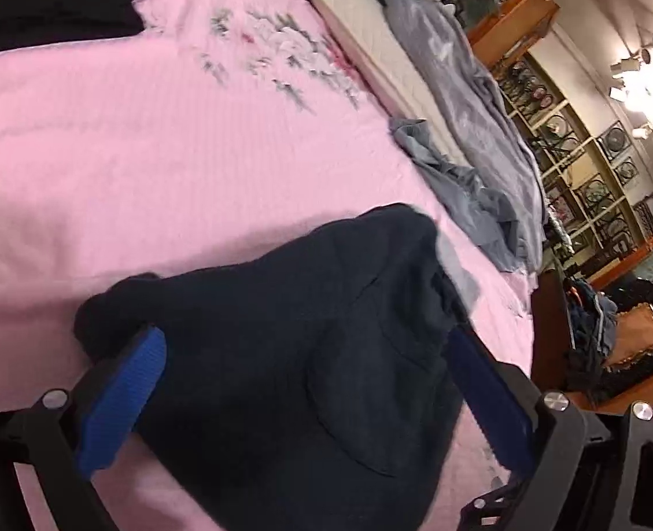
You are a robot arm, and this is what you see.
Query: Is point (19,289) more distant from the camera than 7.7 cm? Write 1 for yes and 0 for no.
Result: 1
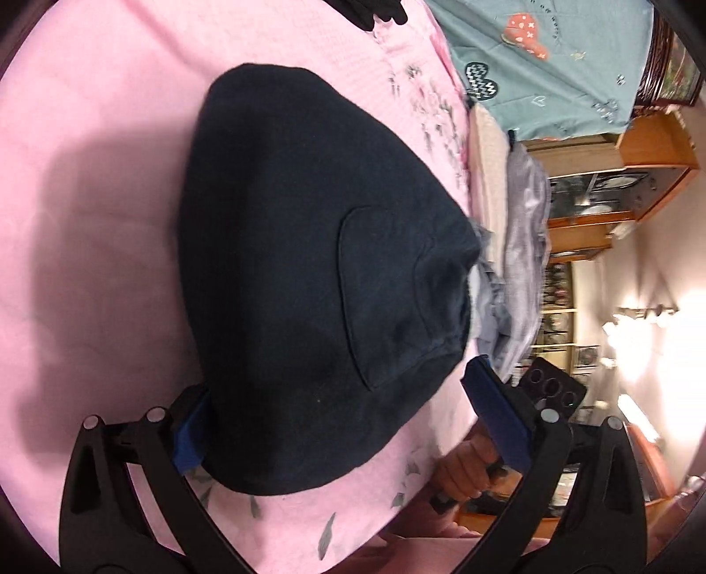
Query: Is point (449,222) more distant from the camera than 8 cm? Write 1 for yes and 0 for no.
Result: 1
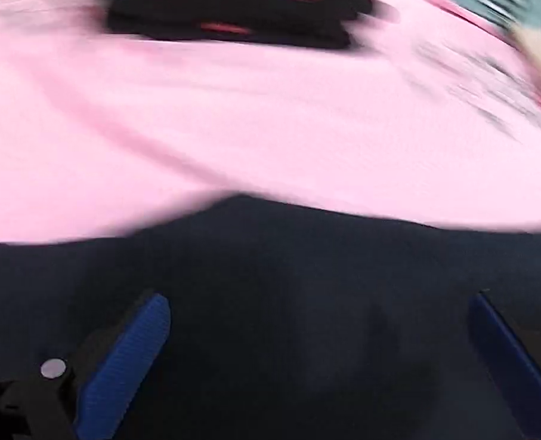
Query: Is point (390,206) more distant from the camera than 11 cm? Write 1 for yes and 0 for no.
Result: 1
